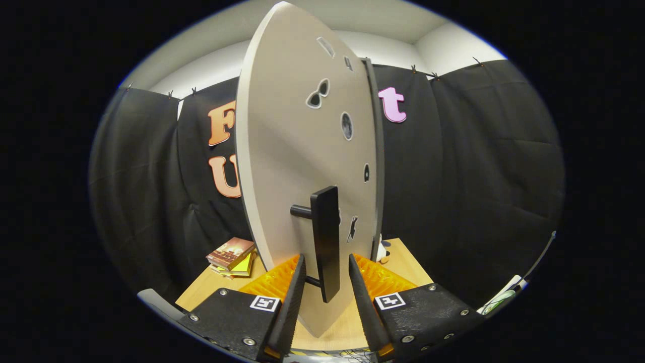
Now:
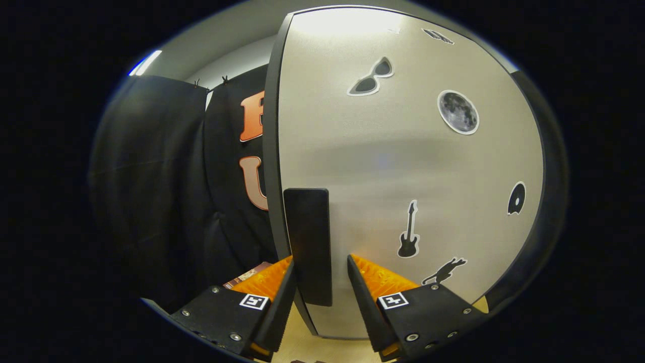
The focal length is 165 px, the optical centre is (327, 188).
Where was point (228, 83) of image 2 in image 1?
[196, 94]
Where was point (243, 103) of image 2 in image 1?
[210, 113]
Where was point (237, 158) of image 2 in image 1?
[207, 158]
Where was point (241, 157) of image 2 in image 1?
[210, 158]
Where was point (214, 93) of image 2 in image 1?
[184, 103]
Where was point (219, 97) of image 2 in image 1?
[189, 107]
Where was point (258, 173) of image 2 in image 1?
[223, 169]
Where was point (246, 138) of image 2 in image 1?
[213, 143]
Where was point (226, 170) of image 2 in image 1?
[198, 169]
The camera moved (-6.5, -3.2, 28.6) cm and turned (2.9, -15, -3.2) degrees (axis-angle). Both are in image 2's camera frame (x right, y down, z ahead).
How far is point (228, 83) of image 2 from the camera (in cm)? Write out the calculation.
Same point in image 1: (196, 94)
Lens distortion: too large to triangulate
Estimated depth: about 69.9 cm
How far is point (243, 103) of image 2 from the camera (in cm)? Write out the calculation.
Same point in image 1: (210, 113)
Lens distortion: too large to triangulate
Estimated depth: about 68.0 cm
